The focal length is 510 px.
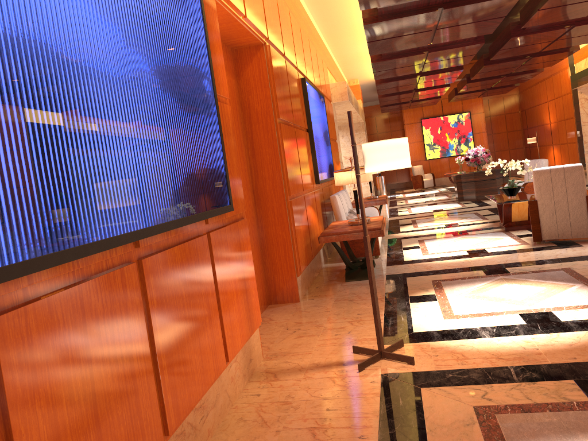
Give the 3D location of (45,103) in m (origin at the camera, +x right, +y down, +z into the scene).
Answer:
(-0.75, -0.29, 1.54)

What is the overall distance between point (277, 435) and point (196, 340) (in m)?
0.65

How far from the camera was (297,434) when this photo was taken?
2.57 metres

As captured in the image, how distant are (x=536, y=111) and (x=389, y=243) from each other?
1516 cm

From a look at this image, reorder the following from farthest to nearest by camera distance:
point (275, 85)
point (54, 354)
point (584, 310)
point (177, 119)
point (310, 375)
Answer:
point (275, 85)
point (584, 310)
point (310, 375)
point (177, 119)
point (54, 354)

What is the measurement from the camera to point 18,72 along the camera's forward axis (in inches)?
56.8

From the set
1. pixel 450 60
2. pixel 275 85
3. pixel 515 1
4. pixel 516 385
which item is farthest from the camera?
pixel 450 60

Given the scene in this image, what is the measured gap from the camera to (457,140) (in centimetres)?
2100

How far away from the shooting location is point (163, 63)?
243 cm

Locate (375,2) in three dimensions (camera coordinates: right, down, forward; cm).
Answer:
(102, -246, 634)

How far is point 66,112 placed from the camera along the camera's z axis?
1.64 meters

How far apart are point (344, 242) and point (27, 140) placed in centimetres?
535

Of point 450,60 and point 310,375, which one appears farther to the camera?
point 450,60

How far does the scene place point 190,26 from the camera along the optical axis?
2.84 metres

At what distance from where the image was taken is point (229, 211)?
10.1 feet

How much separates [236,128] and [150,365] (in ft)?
10.4

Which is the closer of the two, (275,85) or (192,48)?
(192,48)

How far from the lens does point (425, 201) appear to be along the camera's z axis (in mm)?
14910

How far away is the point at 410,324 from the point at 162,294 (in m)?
2.40

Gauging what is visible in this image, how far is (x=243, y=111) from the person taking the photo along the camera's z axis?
17.0ft

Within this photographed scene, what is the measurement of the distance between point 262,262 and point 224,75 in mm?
2264

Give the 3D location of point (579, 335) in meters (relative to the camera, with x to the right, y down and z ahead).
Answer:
(1.87, 0.88, 3.32)

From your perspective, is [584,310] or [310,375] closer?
[310,375]
